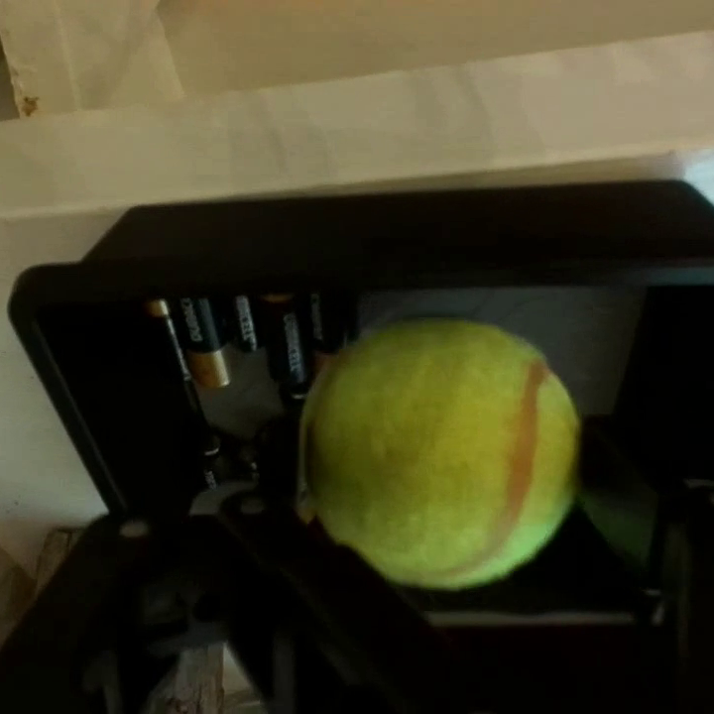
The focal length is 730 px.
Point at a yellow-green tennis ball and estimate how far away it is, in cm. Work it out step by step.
Position in the image: (441, 424)
Opposite edges: (302, 446), (575, 461)
Span in the image = sqrt((575 - 302)^2 + (461 - 446)^2) = 273 px
Real span ≈ 5.9 cm
Depth = focal length * real span / span in the image = 730 * 5.9 / 273 = 15.8 cm
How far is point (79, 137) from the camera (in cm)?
21.9
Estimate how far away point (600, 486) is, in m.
0.156
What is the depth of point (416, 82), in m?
0.206
